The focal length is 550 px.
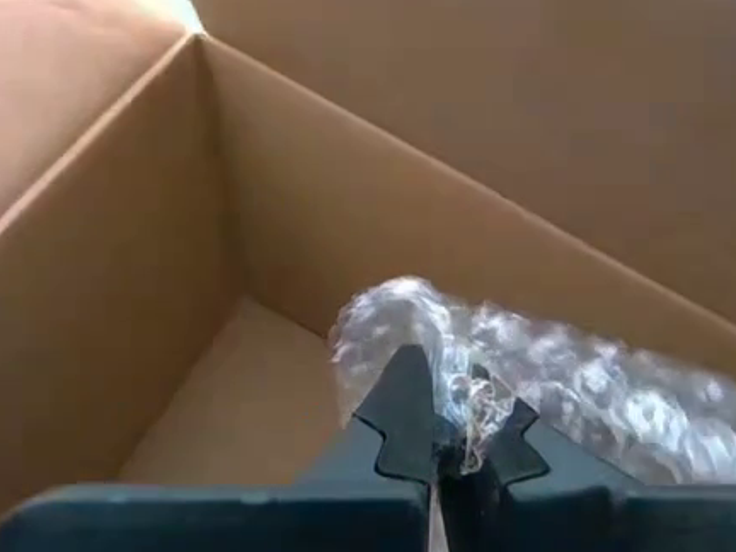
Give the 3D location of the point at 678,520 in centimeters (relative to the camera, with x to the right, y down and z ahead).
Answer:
(2.0, 1.5, 3.4)

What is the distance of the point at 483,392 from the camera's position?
0.265 ft

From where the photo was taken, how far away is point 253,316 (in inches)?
13.29

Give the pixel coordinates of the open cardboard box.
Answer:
[172, 290]

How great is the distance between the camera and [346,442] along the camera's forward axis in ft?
0.217

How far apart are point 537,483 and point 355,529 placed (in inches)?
1.14

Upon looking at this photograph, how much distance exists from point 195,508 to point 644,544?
29 millimetres

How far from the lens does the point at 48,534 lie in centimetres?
3.5

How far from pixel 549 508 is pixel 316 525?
25 millimetres

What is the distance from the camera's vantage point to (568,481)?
0.056 m

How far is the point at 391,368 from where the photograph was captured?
92 millimetres

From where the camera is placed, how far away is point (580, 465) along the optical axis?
60 mm

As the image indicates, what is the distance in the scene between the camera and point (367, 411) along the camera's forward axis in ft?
0.246

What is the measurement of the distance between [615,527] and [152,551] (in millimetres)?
31

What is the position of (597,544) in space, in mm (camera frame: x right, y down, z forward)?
(17, 20, 40)
